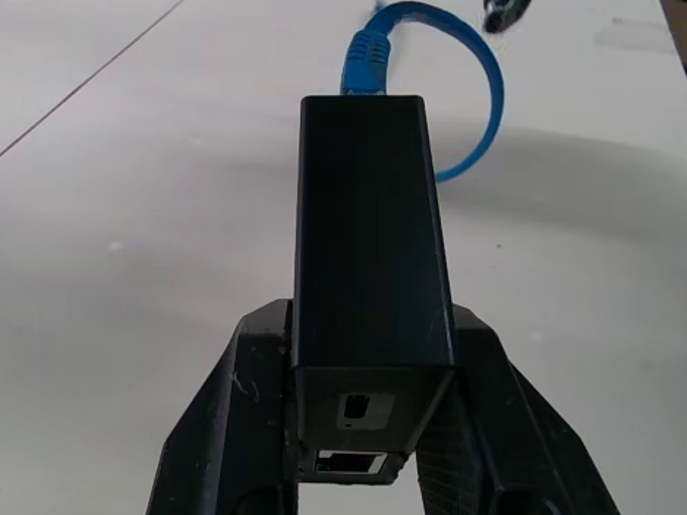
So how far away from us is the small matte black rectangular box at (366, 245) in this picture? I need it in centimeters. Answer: 7.5 cm.
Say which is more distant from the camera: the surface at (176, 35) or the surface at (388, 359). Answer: The surface at (176, 35).
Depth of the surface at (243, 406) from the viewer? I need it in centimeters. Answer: 6.7 cm.
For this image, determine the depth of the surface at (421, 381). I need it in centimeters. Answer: 6.8 cm.
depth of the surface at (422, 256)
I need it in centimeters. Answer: 7.4 cm.
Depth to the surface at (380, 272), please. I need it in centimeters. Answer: 7.2 cm.
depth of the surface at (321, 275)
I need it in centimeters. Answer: 7.2 cm.
